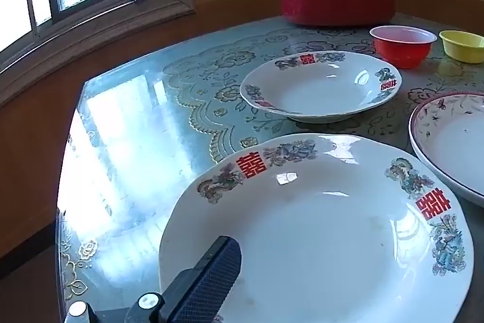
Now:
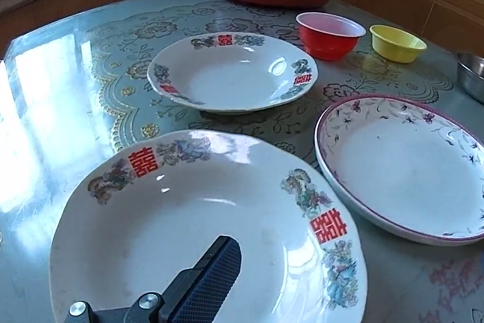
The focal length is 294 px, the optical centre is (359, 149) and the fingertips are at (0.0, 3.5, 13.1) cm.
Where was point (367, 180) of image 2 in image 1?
[461, 166]
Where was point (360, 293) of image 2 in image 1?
[468, 258]
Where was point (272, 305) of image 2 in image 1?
[384, 278]
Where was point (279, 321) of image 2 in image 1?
[392, 290]
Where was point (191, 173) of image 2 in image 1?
[299, 171]
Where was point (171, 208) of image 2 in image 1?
[281, 203]
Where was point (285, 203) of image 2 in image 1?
[390, 189]
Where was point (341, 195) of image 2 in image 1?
[441, 178]
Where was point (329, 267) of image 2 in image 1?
[437, 239]
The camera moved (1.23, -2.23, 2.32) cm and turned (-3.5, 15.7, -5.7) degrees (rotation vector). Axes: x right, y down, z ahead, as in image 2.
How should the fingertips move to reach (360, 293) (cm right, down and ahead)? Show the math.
In image 1: (468, 258)
Lens distortion: noticeable, but triangulation still works here
Without the rotation = (468, 258) rotated by (3.5, -15.7, 5.7) degrees = (372, 238)
Shift in y = 238 - 293 = -55 px
Pixels from centre = 238 - 149 = 89 px
Depth = (focal length × move down - pixels from centre × move ahead) / shift = (294 × (-2.23) - 89 × 2.32) / (-55) = (-655.62 - 206.48) / (-55) = -862.1 / (-55) = 15.7 cm
Right of the camera ≈ 0.0 cm
Down from the camera ≈ 8.4 cm
From the fingertips = (right, down, depth) - fingertips = (0.0, 8.4, 15.7) - (0.0, 3.5, 13.1) = (0.0, 4.9, 2.6) cm
Between the fingers? no
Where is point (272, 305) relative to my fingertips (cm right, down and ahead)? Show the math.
In image 1: (384, 278)
Lens distortion: too large to triangulate
Depth by eye ≈ 15.8 cm
Right of the camera ≈ -5.4 cm
Down from the camera ≈ 9.6 cm
From the fingertips = (right, down, depth) - fingertips = (-5.4, 9.6, 15.8) - (0.0, 3.5, 13.1) = (-5.4, 6.1, 2.7) cm
Between the fingers? no
